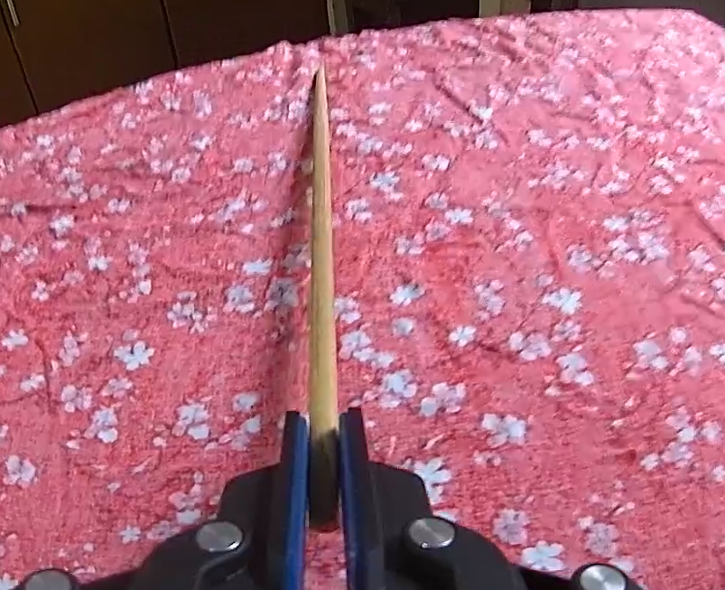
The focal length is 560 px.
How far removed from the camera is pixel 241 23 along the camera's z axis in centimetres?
120.7

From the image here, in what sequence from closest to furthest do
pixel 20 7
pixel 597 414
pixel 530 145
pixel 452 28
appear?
pixel 597 414 → pixel 530 145 → pixel 452 28 → pixel 20 7

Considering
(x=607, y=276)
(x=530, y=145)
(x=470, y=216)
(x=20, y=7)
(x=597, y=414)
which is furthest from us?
(x=20, y=7)

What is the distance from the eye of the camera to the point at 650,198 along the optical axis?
213 millimetres

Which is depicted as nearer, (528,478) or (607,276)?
(528,478)

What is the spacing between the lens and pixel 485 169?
22.6 centimetres

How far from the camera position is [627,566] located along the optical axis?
11.3 centimetres

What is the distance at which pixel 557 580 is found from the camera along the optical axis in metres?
0.073

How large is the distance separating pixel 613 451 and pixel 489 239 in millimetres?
88

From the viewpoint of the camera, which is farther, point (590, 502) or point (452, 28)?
point (452, 28)

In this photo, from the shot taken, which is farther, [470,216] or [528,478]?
[470,216]

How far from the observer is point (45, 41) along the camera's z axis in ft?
3.344

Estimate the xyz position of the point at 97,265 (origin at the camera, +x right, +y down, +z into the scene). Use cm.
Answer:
(-10.0, -1.1, 19.3)

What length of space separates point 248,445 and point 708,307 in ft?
0.521

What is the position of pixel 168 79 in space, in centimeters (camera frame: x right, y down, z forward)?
(-11.4, -12.9, 30.0)

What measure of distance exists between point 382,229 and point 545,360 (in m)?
0.077

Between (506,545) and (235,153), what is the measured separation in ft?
0.637

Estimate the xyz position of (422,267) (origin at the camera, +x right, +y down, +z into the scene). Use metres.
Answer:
(0.020, -0.009, 0.186)

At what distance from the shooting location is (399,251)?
0.193 m

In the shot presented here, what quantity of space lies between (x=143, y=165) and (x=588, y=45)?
11.51 inches

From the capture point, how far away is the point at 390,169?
0.747 ft

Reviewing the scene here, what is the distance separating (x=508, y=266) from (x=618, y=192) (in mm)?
74

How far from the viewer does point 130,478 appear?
134 millimetres
